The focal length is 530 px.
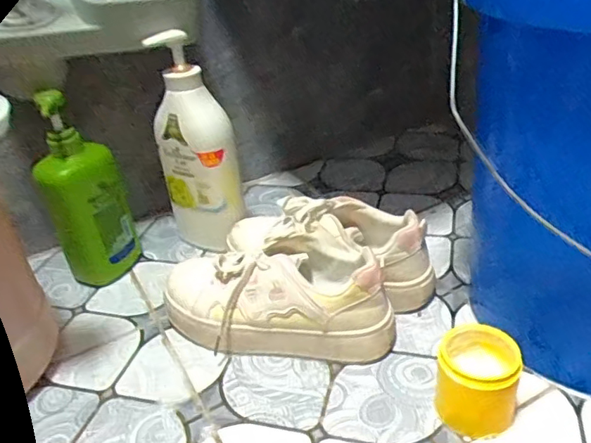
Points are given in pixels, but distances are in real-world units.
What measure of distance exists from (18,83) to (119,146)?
0.510ft

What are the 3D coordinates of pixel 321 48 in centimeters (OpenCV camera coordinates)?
(4.0, -27.2, 83.2)

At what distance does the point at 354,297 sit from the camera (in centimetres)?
48.9

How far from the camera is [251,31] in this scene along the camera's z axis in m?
0.749

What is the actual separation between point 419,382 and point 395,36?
0.608 meters

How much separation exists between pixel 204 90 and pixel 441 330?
0.379 meters

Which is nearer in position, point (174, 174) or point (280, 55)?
point (174, 174)

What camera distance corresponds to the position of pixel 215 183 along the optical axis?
649mm

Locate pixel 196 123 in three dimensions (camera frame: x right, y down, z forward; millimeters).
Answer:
(-117, -116, 629)

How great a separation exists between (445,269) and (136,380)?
14.65 inches

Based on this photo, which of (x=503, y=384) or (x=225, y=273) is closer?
(x=503, y=384)

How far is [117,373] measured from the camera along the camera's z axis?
0.547m

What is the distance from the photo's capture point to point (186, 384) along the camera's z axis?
52.1 centimetres

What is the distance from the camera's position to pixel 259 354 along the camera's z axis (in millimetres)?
545

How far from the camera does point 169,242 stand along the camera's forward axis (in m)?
0.737

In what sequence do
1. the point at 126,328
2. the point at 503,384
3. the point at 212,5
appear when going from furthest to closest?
the point at 212,5 → the point at 126,328 → the point at 503,384

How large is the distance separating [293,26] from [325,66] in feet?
0.385

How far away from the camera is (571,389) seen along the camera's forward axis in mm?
473

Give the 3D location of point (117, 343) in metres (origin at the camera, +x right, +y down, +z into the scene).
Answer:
(-0.196, 0.134, 0.583)

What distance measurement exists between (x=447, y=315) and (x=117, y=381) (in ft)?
1.153

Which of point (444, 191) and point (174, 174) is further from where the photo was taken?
point (444, 191)

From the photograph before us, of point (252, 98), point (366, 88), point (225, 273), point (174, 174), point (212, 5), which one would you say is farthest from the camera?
point (366, 88)

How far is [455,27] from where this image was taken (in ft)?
1.430
